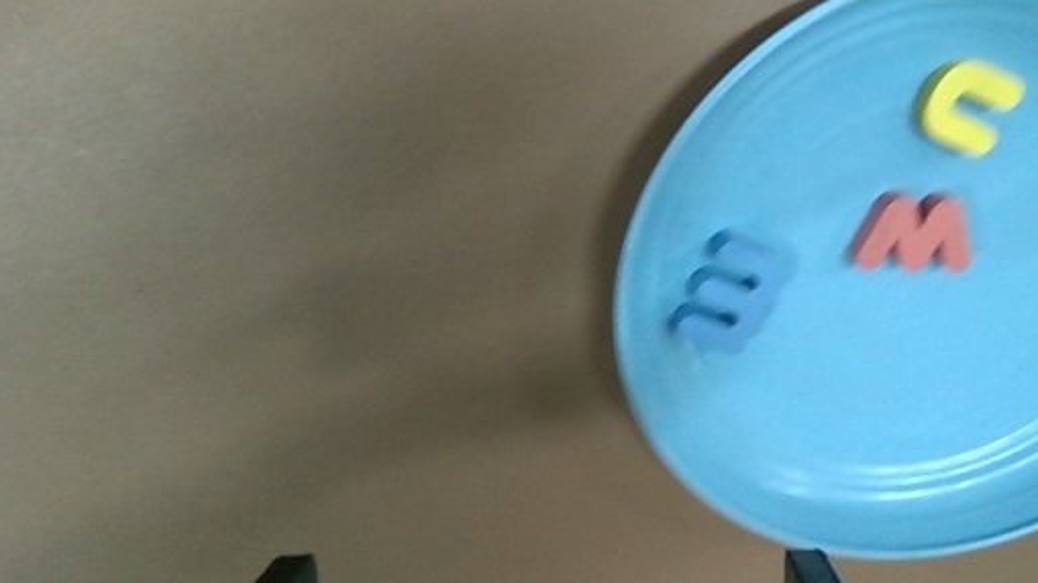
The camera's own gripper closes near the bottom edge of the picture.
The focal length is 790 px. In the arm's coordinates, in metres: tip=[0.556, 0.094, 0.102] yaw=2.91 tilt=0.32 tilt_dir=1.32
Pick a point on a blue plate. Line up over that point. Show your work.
Blue plate: at (939, 376)
Spot straight below the gripper: (571, 323)
Gap right in the picture ≈ 0.124 m
Gap up in the picture ≈ -0.021 m
Picture right, in the arm's axes = (cos(yaw), sin(yaw)) = (cos(2.91), sin(2.91)) = (-0.973, 0.230)
Picture up, in the arm's axes = (-sin(yaw), cos(yaw)) = (-0.230, -0.973)
Move = gap right × picture right + gap up × picture up = 0.124 × (-0.973, 0.230) + (-0.021) × (-0.230, -0.973) = (-0.116, 0.049) m
Target = tip + move = (0.556, 0.094) + (-0.116, 0.049) = (0.440, 0.143) m
Distance to move = √((-0.116)² + 0.049²) = 0.126 m
Lined up already (within 0.02 m)? 0.126 ≥ 0.02, so no
